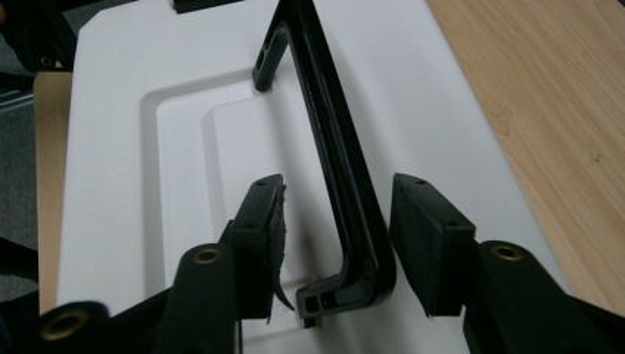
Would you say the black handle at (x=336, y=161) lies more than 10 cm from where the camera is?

no

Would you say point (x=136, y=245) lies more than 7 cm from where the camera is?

yes

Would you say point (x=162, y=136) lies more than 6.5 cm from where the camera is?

yes

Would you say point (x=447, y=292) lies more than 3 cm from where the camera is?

yes

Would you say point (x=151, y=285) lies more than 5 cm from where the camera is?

yes

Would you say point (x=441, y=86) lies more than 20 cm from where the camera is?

no

